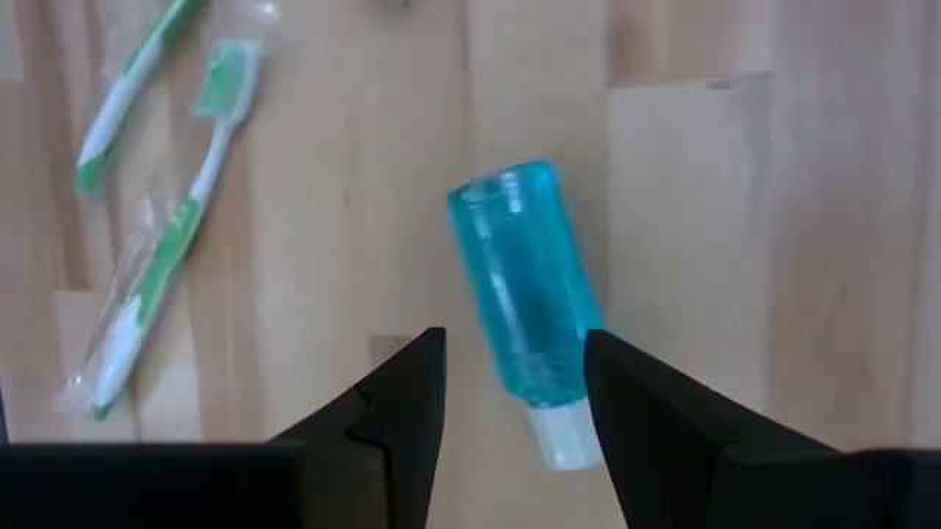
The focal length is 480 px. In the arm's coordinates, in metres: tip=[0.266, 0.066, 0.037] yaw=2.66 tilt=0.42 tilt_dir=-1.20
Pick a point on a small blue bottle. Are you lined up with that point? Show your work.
Small blue bottle: pixel (537, 307)
Spot straight below the gripper: (536, 325)
Error right in the image: about 0.000 m
Error up in the image: about 0.006 m
Image right, in the arm's axes = (cos(yaw), sin(yaw)) = (cos(2.66), sin(2.66)) = (-0.886, 0.463)
Image up, in the arm's axes = (-sin(yaw), cos(yaw)) = (-0.463, -0.886)
Move = error right * image right + error up * image up = 0.000 * (-0.886, 0.463) + 0.006 * (-0.463, -0.886) = (-0.003, -0.005) m
New position = tip + move = (0.266, 0.066) + (-0.003, -0.005) = (0.263, 0.061) m
Length of the move = sqrt((-0.003)^2 + (-0.005)^2) = 0.006 m
Lined up (within 0.02 m)? 0.006 < 0.02, so yes
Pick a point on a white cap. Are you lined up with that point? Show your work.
White cap: pixel (563, 425)
Spot straight below the gripper: (536, 325)
Error right in the image: about 0.008 m
Error up in the image: about -0.030 m
Image right, in the arm's axes = (cos(yaw), sin(yaw)) = (cos(2.66), sin(2.66)) = (-0.886, 0.463)
Image up, in the arm's axes = (-sin(yaw), cos(yaw)) = (-0.463, -0.886)
Move = error right * image right + error up * image up = 0.008 * (-0.886, 0.463) + (-0.030) * (-0.463, -0.886) = (0.007, 0.030) m
New position = tip + move = (0.266, 0.066) + (0.007, 0.030) = (0.273, 0.096) m
Length of the move = sqrt(0.007^2 + 0.030^2) = 0.031 m
Lined up (within 0.02 m)? 0.031 >= 0.02, so no
